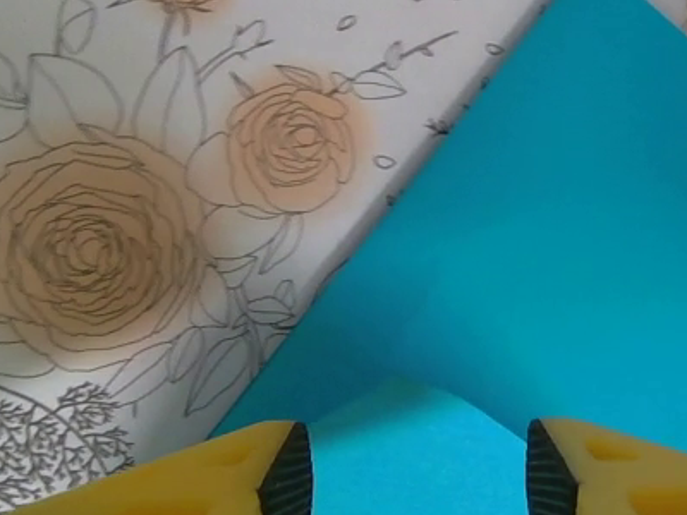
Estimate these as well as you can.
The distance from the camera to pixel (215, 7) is 12.6 centimetres.
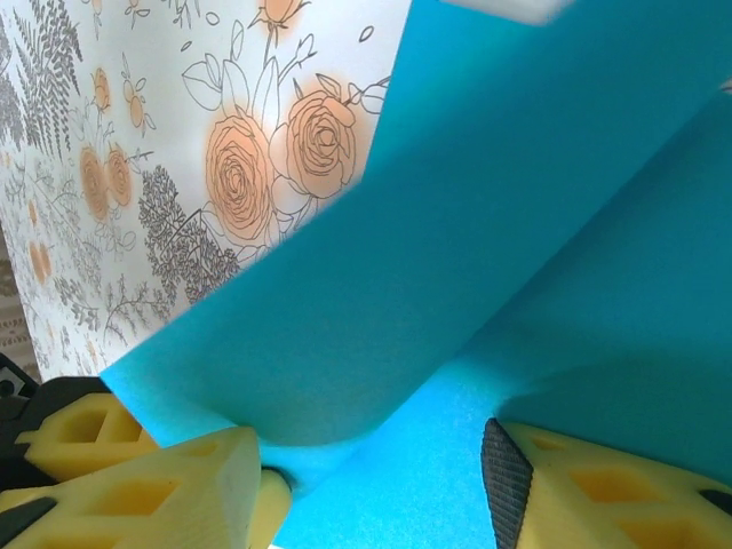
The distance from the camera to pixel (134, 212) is 20.8 centimetres.
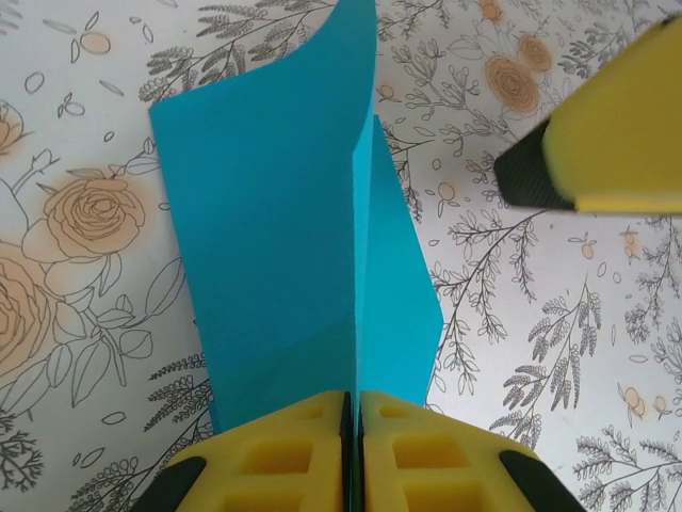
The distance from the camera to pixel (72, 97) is 13.6 centimetres.
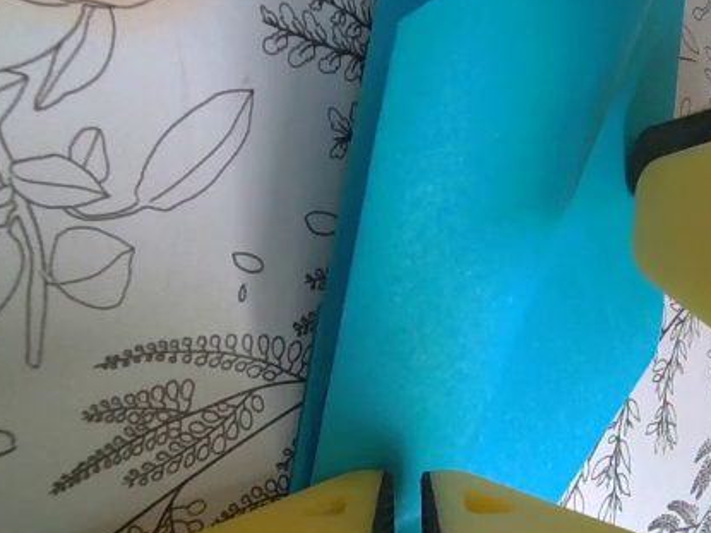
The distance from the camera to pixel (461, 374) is 10.4 centimetres.
